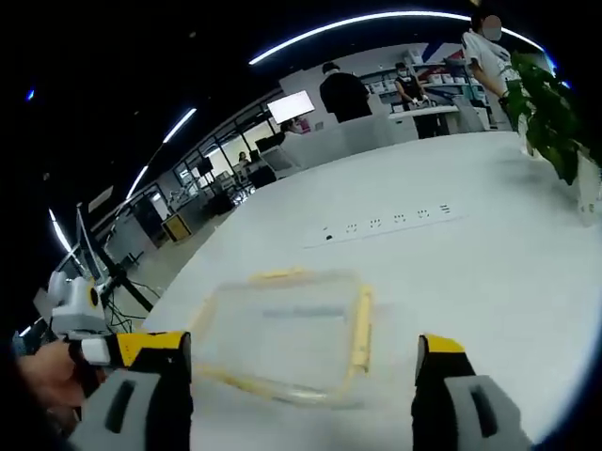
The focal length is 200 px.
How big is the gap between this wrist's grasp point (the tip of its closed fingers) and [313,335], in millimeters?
87

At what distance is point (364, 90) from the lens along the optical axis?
5.032 feet

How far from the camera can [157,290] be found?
8.434ft

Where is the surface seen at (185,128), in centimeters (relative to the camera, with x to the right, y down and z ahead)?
(-309.2, -303.9, 396.1)

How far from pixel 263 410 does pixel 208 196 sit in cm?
556.8

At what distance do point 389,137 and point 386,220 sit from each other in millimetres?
652

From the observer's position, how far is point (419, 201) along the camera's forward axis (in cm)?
31.5

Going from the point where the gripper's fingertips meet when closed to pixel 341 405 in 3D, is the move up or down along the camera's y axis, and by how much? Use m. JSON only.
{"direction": "down", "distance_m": 0.085}

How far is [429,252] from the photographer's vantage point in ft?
0.711

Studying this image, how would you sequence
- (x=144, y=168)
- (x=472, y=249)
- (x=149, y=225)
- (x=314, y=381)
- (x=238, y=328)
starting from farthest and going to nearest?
(x=149, y=225) > (x=144, y=168) > (x=238, y=328) > (x=472, y=249) > (x=314, y=381)

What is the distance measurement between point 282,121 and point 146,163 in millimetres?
4391

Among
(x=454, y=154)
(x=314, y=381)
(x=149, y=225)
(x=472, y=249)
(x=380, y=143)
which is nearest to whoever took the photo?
(x=314, y=381)

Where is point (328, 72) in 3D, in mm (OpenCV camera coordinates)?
(298, -1895, 1593)

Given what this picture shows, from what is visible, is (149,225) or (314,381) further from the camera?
(149,225)

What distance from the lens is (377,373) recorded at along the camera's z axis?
137 millimetres

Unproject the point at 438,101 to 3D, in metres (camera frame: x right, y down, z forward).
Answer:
(3.115, -3.224, 2.813)

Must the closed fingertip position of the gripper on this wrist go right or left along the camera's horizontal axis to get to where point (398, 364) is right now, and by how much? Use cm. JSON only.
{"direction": "right", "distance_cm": 7.3}

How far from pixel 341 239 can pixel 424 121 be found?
3386 millimetres

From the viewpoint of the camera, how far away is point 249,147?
5129 millimetres

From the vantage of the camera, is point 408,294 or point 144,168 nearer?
point 408,294

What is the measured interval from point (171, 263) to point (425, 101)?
5.693 meters

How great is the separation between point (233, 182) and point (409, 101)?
466.5 cm

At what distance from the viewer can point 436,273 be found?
0.617 ft

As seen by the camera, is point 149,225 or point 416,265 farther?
point 149,225

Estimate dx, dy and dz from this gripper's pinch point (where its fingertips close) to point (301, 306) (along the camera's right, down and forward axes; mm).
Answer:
(-12, 27, 116)

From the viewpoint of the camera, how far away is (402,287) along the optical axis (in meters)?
0.199

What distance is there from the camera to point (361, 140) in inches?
30.75
